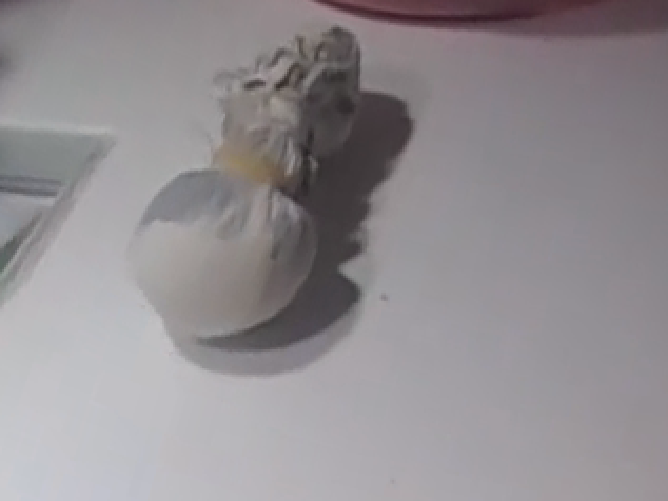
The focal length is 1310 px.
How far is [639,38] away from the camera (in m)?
0.590

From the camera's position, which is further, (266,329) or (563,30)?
(563,30)

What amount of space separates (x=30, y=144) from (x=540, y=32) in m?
0.236

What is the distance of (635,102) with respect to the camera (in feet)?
1.950

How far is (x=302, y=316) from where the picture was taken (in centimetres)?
45.8

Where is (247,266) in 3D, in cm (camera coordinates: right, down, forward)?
(-2.8, 0.5, 42.2)

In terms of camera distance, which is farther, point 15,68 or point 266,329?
point 15,68

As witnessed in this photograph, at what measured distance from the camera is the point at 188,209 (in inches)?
17.06

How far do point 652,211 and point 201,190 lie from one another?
0.277m

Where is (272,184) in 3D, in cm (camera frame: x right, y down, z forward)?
(-2.1, -2.3, 45.1)

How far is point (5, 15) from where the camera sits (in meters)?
0.641

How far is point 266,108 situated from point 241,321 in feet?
0.277

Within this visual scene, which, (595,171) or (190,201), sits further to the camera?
(595,171)

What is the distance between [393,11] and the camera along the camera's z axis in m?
0.611

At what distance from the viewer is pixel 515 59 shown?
59.4cm

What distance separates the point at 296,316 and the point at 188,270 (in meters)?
0.049

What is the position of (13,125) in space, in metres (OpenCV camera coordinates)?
(-0.142, -0.056, 0.572)

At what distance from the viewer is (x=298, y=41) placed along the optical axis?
0.514 metres

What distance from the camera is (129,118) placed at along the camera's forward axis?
56.1cm

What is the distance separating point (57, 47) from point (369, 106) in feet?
0.513

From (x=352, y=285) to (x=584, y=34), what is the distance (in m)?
0.198
